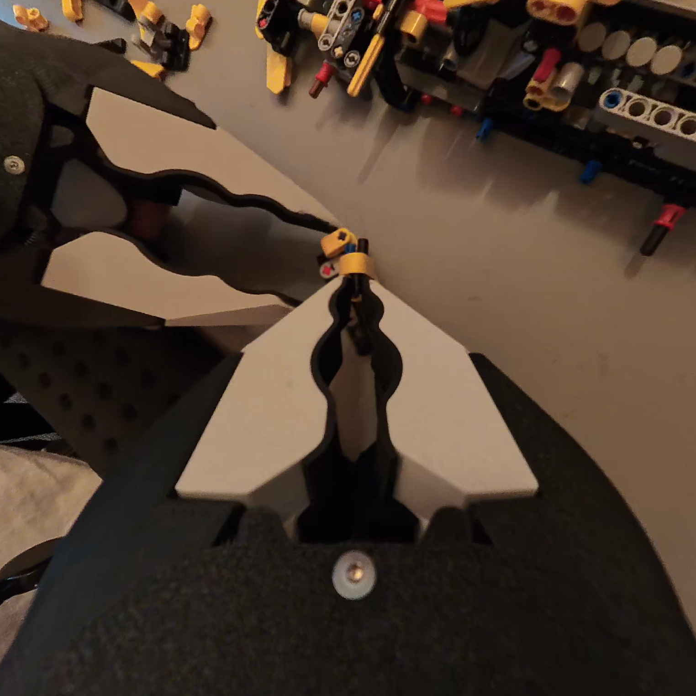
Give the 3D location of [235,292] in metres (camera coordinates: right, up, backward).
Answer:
(-0.044, 0.023, -0.148)

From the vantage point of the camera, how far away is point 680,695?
44mm

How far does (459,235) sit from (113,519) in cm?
16.1

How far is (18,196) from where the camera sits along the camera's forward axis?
122 millimetres

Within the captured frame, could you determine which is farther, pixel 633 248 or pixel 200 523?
pixel 633 248

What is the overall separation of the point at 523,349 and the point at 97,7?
1.117ft

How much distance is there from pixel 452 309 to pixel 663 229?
84mm

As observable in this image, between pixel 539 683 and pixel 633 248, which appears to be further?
pixel 633 248

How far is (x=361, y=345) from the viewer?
178mm

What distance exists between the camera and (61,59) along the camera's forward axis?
122 mm

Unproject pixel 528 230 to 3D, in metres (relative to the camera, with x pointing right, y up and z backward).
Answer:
(0.082, 0.053, -0.158)

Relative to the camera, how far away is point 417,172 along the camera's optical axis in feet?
0.567

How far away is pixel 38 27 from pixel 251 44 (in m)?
0.173

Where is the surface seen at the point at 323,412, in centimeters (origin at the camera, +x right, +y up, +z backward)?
(-0.5, -1.3, -8.0)

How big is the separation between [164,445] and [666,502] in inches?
7.25

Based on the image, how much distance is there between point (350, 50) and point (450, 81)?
0.048m

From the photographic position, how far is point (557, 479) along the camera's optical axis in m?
0.066

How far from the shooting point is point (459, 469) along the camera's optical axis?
6.8cm

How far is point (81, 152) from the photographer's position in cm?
13.8

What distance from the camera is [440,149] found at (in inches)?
6.64
